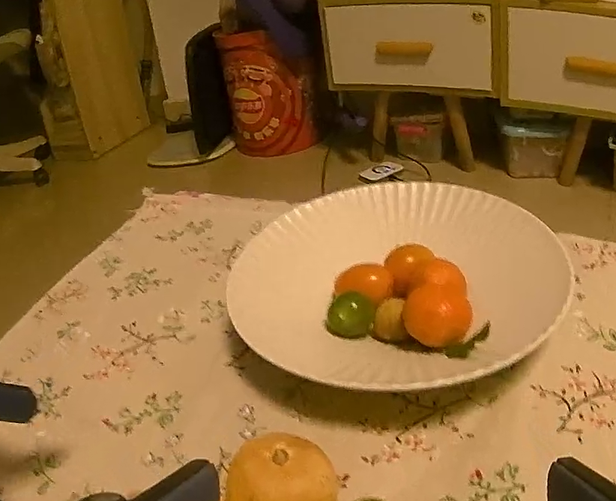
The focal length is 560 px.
Need depth of point [130, 189] from the camera. Give it in mm. Format: JSON
=> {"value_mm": 1523}
Measure how far point [49, 198] and point [268, 457] are from each other. Give it in mm. Format: JSON
=> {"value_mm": 1624}
how far point [130, 189] from point [595, 115]
Give it in mm. Format: JSON
=> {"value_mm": 1195}
